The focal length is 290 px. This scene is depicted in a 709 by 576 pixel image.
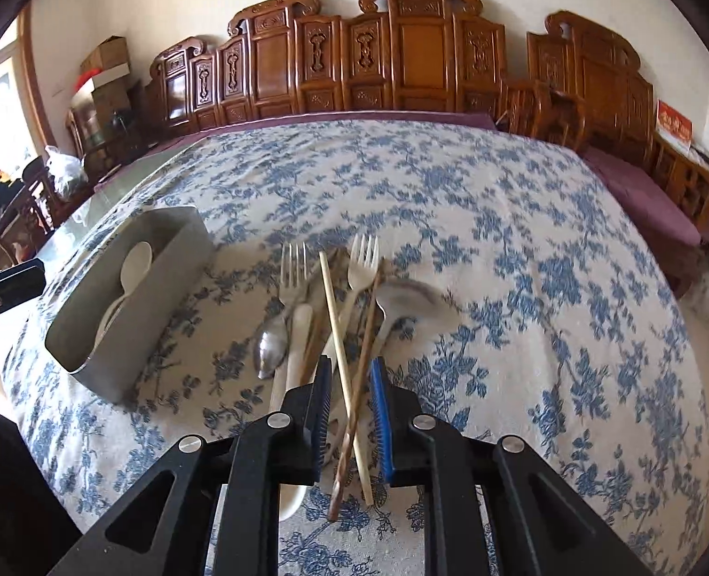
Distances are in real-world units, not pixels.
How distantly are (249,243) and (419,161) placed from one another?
277 mm

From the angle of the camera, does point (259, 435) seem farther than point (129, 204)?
No

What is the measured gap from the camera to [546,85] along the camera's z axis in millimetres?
470

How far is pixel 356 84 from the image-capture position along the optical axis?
104.5 cm

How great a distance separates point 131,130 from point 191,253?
1879 millimetres

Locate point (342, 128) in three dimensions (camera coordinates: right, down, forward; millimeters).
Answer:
(-26, -343, 554)

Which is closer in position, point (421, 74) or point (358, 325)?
point (358, 325)

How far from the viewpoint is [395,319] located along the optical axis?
0.207m

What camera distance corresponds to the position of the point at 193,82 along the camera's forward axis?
1177mm

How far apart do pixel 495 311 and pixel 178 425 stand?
10.05 inches

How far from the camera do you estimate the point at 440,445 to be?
68mm

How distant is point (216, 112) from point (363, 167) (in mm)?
1411

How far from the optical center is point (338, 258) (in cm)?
26.4

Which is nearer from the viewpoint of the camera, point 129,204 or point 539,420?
point 539,420

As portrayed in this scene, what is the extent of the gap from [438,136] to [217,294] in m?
0.474

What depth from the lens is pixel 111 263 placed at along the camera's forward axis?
25.0cm

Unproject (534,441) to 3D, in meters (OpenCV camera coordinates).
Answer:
(0.114, 0.096, 0.138)

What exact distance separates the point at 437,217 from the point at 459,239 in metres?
0.039

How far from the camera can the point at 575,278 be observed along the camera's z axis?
0.223 m

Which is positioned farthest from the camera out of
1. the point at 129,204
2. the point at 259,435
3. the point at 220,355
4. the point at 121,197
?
the point at 121,197

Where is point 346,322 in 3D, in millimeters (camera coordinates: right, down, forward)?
(-6, 26, 212)

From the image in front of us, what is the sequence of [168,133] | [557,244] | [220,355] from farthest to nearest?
[168,133]
[557,244]
[220,355]

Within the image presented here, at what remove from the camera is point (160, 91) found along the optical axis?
1.235 m
